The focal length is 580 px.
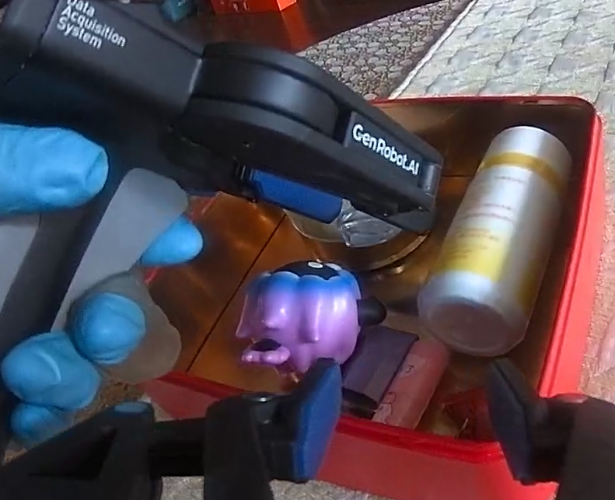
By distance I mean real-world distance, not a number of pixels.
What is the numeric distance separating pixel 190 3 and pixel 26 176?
2942 millimetres

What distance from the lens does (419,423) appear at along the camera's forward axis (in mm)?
220

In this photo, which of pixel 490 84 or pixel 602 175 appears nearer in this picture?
pixel 602 175

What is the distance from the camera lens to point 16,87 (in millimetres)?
118

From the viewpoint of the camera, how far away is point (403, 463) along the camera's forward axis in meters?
0.17

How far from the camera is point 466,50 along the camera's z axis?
45.0cm

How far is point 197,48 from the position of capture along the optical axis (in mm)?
131

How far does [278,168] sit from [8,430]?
104 mm

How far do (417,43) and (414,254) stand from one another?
0.29 m

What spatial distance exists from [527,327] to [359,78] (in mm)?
328

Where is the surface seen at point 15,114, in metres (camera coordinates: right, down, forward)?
(-0.076, -0.033, 0.133)

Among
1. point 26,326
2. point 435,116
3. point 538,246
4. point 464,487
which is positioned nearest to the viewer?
point 26,326

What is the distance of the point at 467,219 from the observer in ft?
0.76

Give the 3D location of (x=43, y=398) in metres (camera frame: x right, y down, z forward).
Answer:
(-0.069, 0.037, 0.135)

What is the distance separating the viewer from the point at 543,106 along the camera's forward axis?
256 mm

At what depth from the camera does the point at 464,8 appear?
1.738ft

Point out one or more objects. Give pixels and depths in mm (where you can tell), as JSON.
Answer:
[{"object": "pink tube", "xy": [410, 389], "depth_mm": 221}, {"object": "red tin box", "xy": [588, 253]}, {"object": "yellow band", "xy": [499, 237]}]

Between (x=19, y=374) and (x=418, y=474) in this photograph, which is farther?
(x=418, y=474)
